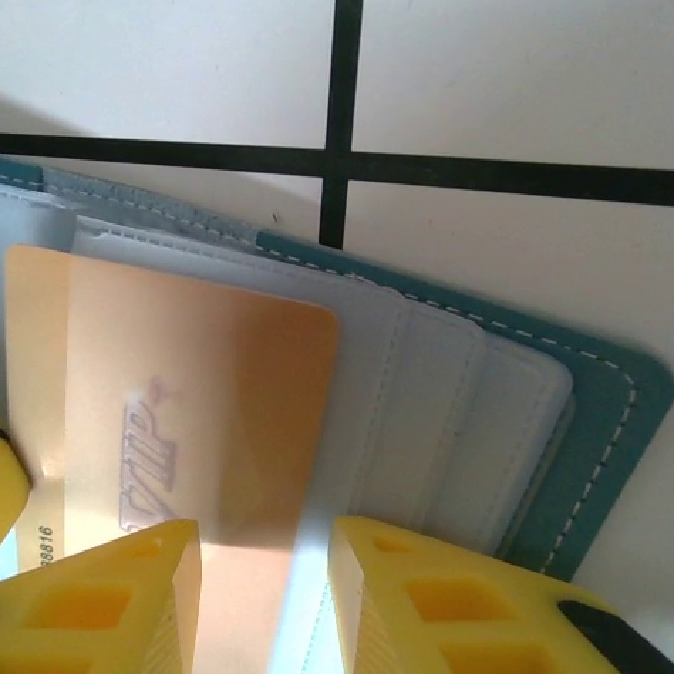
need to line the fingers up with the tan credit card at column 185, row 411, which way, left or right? left
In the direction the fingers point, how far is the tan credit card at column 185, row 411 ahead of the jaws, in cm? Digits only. 0.8
